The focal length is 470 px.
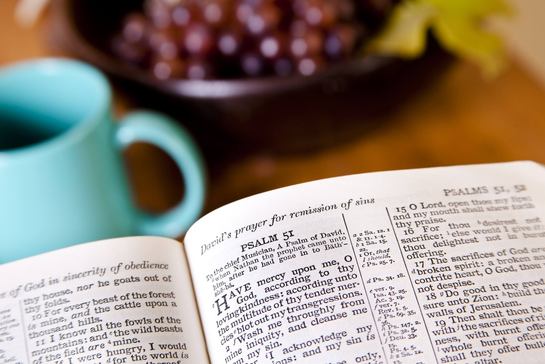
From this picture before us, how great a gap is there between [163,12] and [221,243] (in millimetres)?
257

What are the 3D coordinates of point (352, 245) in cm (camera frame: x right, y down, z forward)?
(4, 3, 23)

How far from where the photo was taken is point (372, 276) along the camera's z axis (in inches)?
8.7

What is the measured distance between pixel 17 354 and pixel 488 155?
0.38 metres

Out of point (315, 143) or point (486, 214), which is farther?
point (315, 143)

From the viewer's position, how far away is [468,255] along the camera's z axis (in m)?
0.23

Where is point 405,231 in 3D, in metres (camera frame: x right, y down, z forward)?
(0.07, 0.02, 0.23)

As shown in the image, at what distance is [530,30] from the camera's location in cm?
74

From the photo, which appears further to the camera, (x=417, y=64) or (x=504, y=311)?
(x=417, y=64)

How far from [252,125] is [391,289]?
0.63ft

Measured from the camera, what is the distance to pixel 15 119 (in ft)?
1.18

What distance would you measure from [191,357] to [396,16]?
33cm

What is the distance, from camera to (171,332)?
22cm

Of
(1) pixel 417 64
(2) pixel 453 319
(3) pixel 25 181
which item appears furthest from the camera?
(1) pixel 417 64

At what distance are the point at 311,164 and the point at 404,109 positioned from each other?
99 millimetres

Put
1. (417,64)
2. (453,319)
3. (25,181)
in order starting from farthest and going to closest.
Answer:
(417,64)
(25,181)
(453,319)

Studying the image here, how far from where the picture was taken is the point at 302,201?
0.24m

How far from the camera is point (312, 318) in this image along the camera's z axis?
21 cm

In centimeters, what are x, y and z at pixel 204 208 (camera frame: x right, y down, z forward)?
(-6, 2, 39)

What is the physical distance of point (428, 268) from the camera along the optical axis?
0.22 meters

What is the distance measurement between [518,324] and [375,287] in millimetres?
65

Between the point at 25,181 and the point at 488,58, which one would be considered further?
the point at 488,58

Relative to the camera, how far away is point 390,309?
8.5 inches
